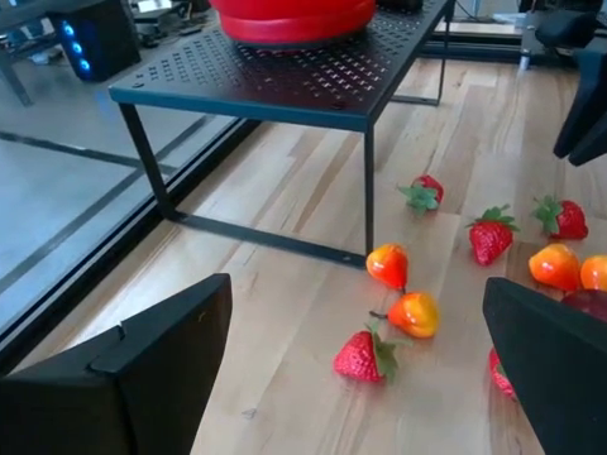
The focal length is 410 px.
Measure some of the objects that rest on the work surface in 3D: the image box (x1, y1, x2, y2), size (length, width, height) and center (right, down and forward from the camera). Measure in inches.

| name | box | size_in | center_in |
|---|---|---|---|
| red strawberry | [333, 326, 397, 383] | [1.6, 1.0, 1.1] | [1.5, 3.4, 10.2] |

